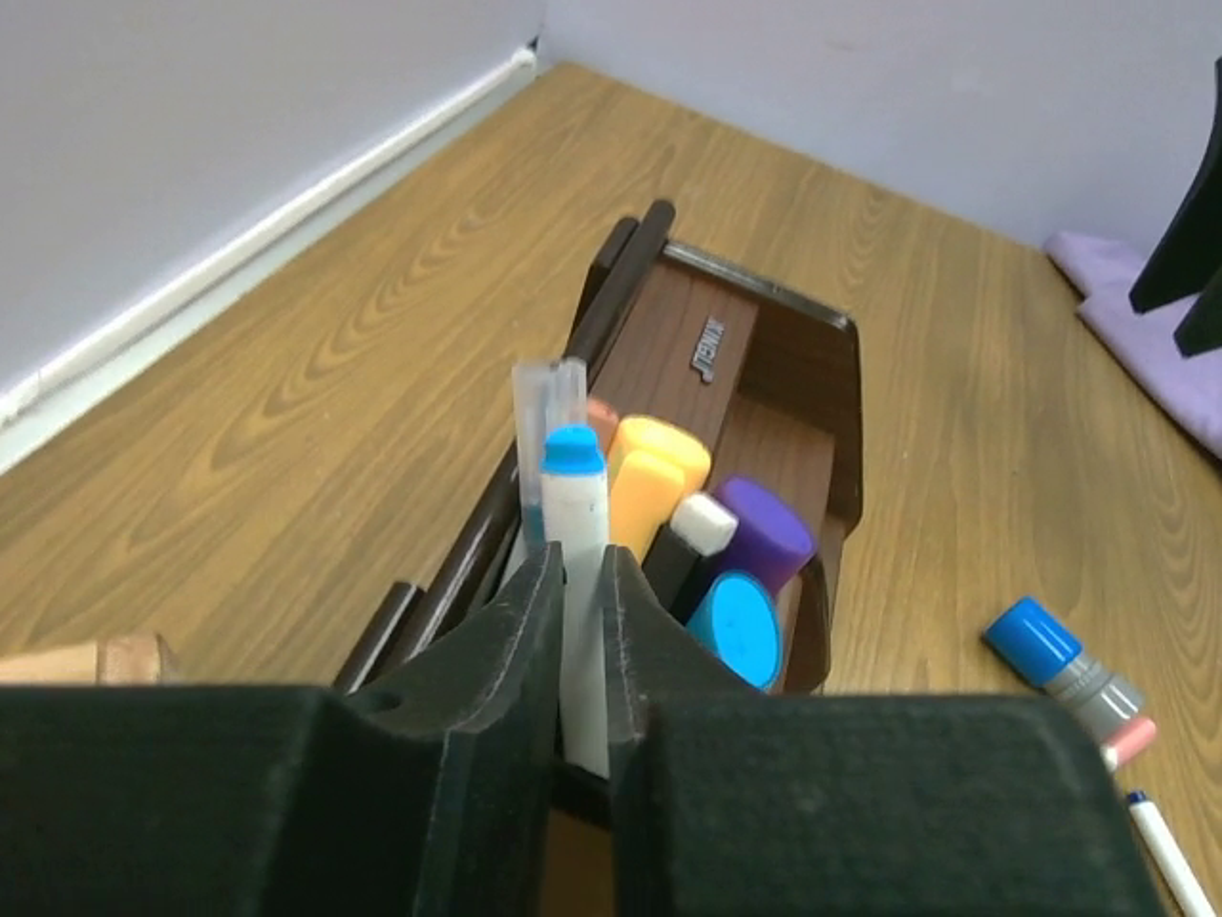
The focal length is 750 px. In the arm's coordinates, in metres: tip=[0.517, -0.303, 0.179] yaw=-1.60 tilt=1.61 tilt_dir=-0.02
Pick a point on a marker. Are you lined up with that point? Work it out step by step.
Marker: pixel (575, 469)
Going straight down, the gripper lands at: (583, 561)
Error right in the image ≈ -0.004 m
Error up in the image ≈ 0.008 m
Image right, in the arm's axes = (cos(yaw), sin(yaw)) = (cos(-1.60), sin(-1.60)) = (-0.029, -1.000)
Image up, in the arm's axes = (-sin(yaw), cos(yaw)) = (1.000, -0.029)
Move = error right × image right + error up × image up = -0.004 × (-0.029, -1.000) + 0.008 × (1.000, -0.029) = (0.008, 0.004) m
Goal = tip + move = (0.517, -0.303) + (0.008, 0.004) = (0.525, -0.299) m
Length of the move = √(0.008² + 0.004²) = 0.009 m
Lined up (within 0.02 m)? 0.009 < 0.02, so yes
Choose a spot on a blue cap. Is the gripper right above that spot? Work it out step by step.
Blue cap: pixel (1028, 639)
Going straight down, the gripper lands at: (583, 561)
Error right in the image ≈ 0.214 m
Error up in the image ≈ 0.078 m, ignoring height (the point only appears below the landing spot because of the viewpoint)
Image right, in the arm's axes = (cos(yaw), sin(yaw)) = (cos(-1.60), sin(-1.60)) = (-0.029, -1.000)
Image up, in the arm's axes = (-sin(yaw), cos(yaw)) = (1.000, -0.029)
Move = error right × image right + error up × image up = 0.214 × (-0.029, -1.000) + 0.078 × (1.000, -0.029) = (0.072, -0.216) m
Goal = tip + move = (0.517, -0.303) + (0.072, -0.216) = (0.589, -0.519) m
Length of the move = √(0.072² + (-0.216)²) = 0.228 m
Lined up (within 0.02 m)? 0.228 ≥ 0.02, so no
